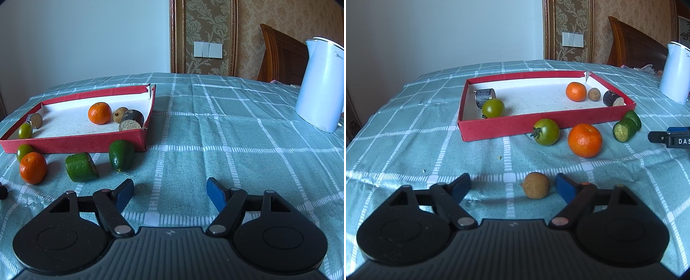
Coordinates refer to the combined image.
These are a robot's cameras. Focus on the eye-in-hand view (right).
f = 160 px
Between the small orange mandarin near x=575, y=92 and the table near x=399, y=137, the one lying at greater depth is the small orange mandarin.
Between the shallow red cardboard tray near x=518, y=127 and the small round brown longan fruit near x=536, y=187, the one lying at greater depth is the shallow red cardboard tray.
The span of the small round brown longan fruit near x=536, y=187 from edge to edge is 0.026 m.
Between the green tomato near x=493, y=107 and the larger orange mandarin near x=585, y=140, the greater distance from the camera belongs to the green tomato.
